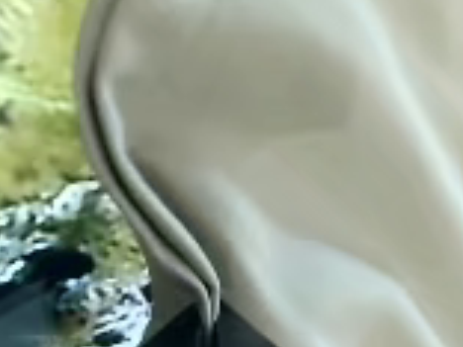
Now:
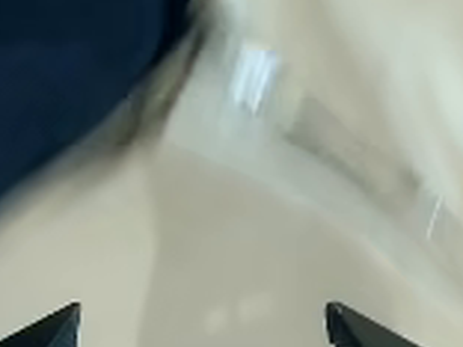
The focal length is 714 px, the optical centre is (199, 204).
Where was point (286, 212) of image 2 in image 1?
out of view
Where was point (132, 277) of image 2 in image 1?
out of view
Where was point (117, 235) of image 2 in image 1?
out of view
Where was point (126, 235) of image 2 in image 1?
out of view
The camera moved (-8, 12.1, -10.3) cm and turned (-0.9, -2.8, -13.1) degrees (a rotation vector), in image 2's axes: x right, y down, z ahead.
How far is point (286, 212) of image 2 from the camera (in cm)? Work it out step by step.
In image 1: out of view, so can't triangulate
Depth ~ 33.4 cm
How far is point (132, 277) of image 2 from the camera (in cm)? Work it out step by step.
In image 1: out of view, so can't triangulate
Depth ~ 31.5 cm
